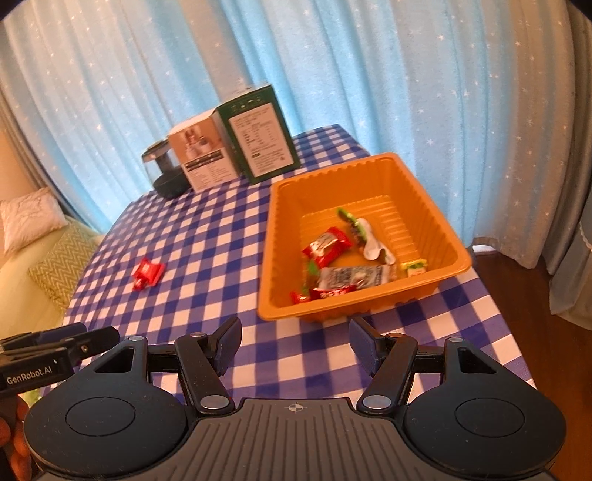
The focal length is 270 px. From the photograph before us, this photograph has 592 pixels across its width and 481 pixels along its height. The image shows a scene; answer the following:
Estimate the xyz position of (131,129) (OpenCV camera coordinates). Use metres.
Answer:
(-0.673, -0.522, 0.914)

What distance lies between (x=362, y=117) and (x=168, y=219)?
67.1 centimetres

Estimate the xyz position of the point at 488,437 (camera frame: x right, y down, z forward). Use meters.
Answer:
(0.040, 0.038, 0.038)

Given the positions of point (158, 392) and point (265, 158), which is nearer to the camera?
point (158, 392)

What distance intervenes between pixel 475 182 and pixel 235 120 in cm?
87.6

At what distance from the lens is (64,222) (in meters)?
1.151

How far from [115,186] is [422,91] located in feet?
4.564

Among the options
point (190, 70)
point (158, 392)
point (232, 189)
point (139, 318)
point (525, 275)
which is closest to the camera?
point (158, 392)

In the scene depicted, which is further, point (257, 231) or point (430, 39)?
point (430, 39)

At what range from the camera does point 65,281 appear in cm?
103.0

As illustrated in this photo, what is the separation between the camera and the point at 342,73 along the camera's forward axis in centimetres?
70.9

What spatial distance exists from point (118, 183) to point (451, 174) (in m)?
1.427

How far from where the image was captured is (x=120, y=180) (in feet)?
3.584

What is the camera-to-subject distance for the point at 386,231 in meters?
0.385

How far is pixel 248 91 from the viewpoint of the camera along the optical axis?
1.678 feet

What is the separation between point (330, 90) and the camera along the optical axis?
2.376 feet

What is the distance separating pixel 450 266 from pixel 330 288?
0.456 feet

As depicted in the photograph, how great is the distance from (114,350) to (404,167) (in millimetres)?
410

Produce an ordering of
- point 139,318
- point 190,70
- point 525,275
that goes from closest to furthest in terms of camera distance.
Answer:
point 139,318
point 190,70
point 525,275

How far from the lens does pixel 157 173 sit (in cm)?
71.8

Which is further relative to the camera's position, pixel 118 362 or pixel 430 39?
pixel 430 39

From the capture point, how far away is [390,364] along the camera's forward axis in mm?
73

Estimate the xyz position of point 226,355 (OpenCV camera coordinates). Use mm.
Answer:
(-26, 38, 100)
